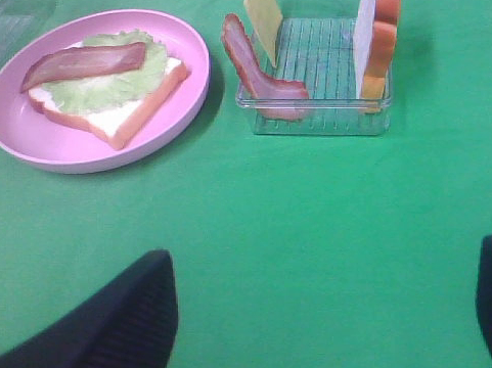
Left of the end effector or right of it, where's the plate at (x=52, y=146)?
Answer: Easy: left.
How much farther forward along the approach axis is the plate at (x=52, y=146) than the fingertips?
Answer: 34.4 centimetres along the approach axis.
